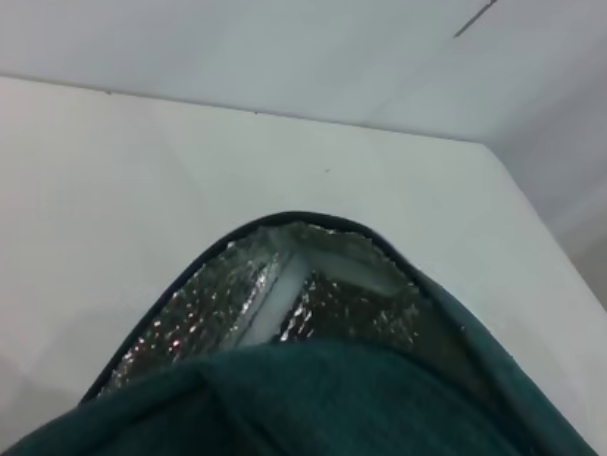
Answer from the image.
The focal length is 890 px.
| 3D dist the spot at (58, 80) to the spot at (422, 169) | 365 mm |
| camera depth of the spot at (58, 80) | 482 mm |
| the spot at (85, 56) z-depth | 476 mm |
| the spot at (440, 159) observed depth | 804 mm |
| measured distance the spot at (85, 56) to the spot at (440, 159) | 405 mm |
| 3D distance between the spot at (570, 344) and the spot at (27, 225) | 503 mm |
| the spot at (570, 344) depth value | 757 mm |
